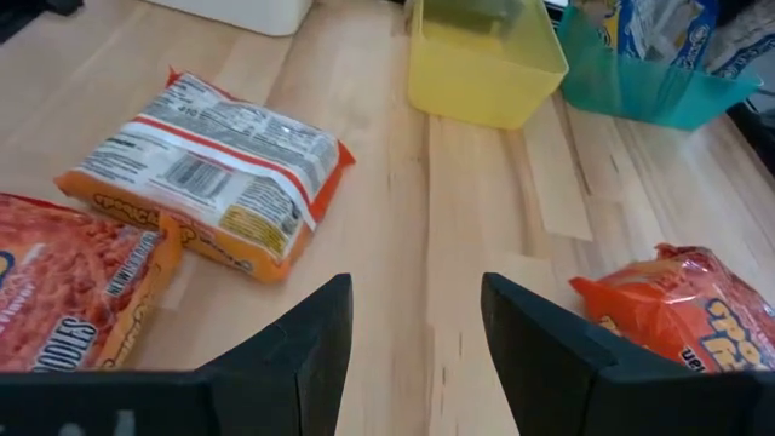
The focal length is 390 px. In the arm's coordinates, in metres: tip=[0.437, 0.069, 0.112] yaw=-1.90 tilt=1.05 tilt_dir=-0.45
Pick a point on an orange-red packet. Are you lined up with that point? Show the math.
Orange-red packet: pixel (673, 303)
Spot straight below the gripper: (356, 399)
Offset right in the picture ≈ 0.178 m
Offset up in the picture ≈ 0.051 m
Picture right, in the arm's axes = (cos(yaw), sin(yaw)) = (cos(-1.90), sin(-1.90)) = (-0.323, -0.946)
Picture up, in the arm's axes = (-sin(yaw), cos(yaw)) = (0.946, -0.323)
Move = offset right × picture right + offset up × picture up = 0.178 × (-0.323, -0.946) + 0.051 × (0.946, -0.323) = (-0.009, -0.185) m
Goal = tip + move = (0.437, 0.069) + (-0.009, -0.185) = (0.428, -0.116) m
Length of the move = √((-0.009)² + (-0.185)²) = 0.185 m
Lined up (within 0.02 m)? 0.185 ≥ 0.02, so no
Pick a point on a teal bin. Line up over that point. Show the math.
Teal bin: pixel (618, 85)
Spot straight below the gripper: (356, 399)
Offset right in the picture ≈ 0.244 m
Offset up in the picture ≈ 0.296 m
Picture right, in the arm's axes = (cos(yaw), sin(yaw)) = (cos(-1.90), sin(-1.90)) = (-0.323, -0.946)
Picture up, in the arm's axes = (-sin(yaw), cos(yaw)) = (0.946, -0.323)
Move = offset right × picture right + offset up × picture up = 0.244 × (-0.323, -0.946) + 0.296 × (0.946, -0.323) = (0.201, -0.326) m
Goal = tip + move = (0.437, 0.069) + (0.201, -0.326) = (0.638, -0.257) m
Length of the move = √(0.201² + (-0.326)²) = 0.383 m
Lined up already (within 0.02 m)? 0.383 ≥ 0.02, so no
